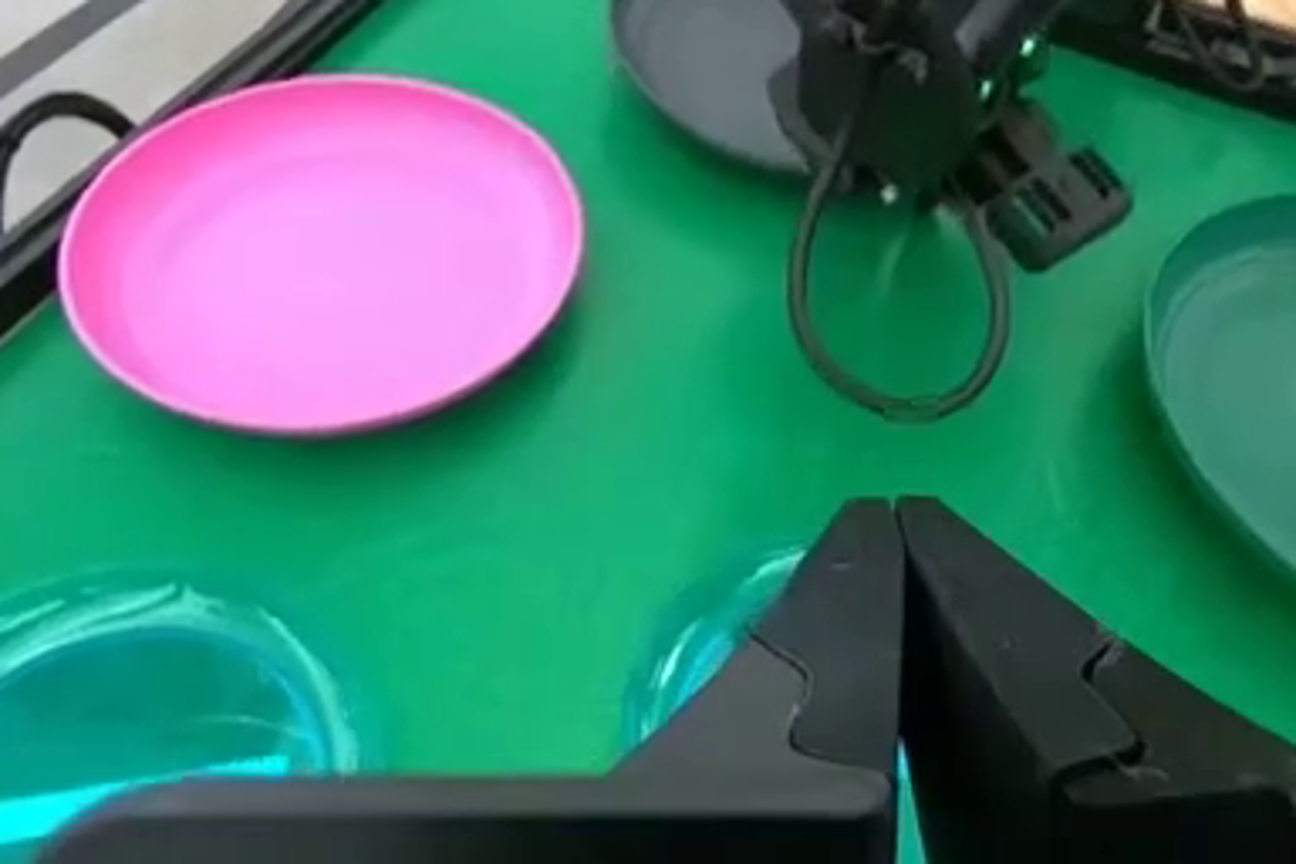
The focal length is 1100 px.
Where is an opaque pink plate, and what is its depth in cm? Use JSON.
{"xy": [322, 241], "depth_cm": 46.1}
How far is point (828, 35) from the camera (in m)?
0.320
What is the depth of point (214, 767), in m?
0.327
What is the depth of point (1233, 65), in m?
0.634
